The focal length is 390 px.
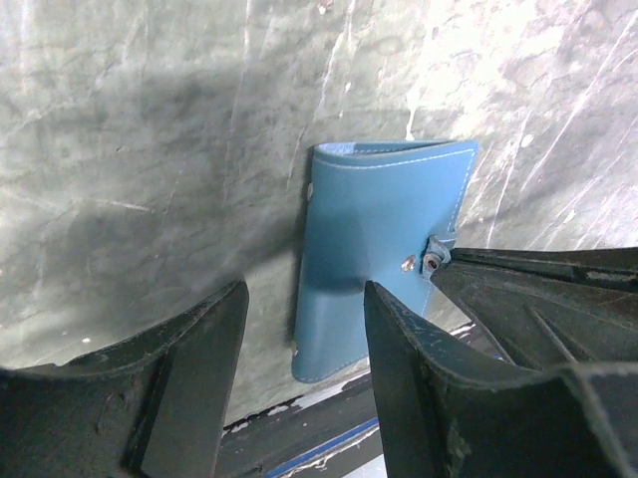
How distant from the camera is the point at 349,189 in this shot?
130mm

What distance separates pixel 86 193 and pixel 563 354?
0.548ft

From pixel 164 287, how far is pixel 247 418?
101 mm

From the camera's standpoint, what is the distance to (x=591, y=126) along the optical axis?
0.225m

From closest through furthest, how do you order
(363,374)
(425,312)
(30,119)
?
(30,119) < (425,312) < (363,374)

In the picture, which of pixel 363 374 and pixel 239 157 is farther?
pixel 363 374

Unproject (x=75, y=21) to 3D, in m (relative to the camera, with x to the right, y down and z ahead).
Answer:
(-0.054, -0.049, 0.087)

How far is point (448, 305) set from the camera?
0.247 meters

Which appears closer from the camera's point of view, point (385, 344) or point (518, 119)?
point (385, 344)

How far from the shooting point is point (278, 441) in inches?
8.89

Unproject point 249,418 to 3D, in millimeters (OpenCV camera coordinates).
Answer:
(-35, 92, 201)

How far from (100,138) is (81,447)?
77 mm

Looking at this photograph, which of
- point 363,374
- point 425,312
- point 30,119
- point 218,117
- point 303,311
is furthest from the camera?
point 363,374

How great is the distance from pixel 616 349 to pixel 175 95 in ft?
0.527

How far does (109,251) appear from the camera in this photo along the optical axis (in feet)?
0.386

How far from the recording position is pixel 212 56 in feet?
0.343

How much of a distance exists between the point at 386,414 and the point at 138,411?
67 millimetres

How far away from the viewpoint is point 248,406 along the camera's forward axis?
0.195 meters

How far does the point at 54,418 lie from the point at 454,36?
0.158 meters

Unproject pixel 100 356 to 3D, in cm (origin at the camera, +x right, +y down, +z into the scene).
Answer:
(-4.5, 2.4, 8.0)

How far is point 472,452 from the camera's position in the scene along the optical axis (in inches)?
2.16

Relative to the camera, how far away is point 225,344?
4.80 inches

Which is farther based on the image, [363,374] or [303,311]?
[363,374]
